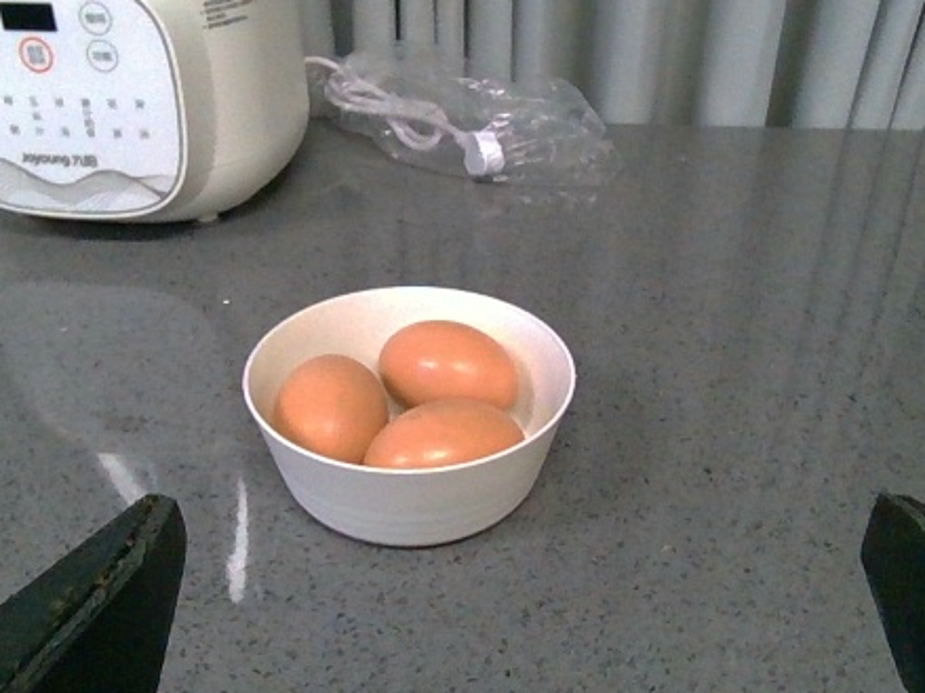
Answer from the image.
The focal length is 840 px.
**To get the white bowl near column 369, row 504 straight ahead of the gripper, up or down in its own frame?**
You'd move down.

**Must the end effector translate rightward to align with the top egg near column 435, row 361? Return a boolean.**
False

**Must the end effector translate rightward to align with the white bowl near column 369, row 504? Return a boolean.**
False

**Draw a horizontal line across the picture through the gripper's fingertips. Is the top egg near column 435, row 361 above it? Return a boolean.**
True.

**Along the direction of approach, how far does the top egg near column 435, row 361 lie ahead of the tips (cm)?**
19.7 cm more.

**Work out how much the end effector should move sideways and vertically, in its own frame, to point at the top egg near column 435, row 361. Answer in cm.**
The gripper should go 1.0 cm left and 10.1 cm down.

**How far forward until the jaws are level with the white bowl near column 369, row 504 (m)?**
0.129 m in the pointing direction.

